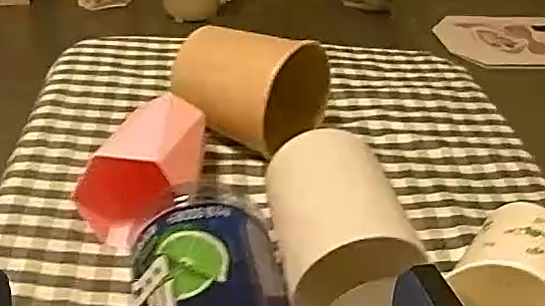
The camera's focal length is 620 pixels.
With pixel x growing to the right, is the x of the brown paper cup located at [249, 86] minus the x of the pink faceted cup located at [139, 172] negative or positive?
A. positive B. negative
A. positive
To shift a digital zoom from framing the white cup located at [339, 217] to framing the brown paper cup located at [249, 86], which horizontal direction must the view pan in the image, right or left?
A. right B. left
B. left
If you number the objects in this photo along a horizontal line so that the pink faceted cup located at [139, 172] gets a smaller number than the white cup located at [339, 217], do you start counting from the right or left?
A. left B. right
A. left
If the screen darkens row by row starting at the bottom, which of the brown paper cup located at [249, 86] or the pink faceted cup located at [139, 172] goes dark first?
A. the brown paper cup B. the pink faceted cup
B. the pink faceted cup
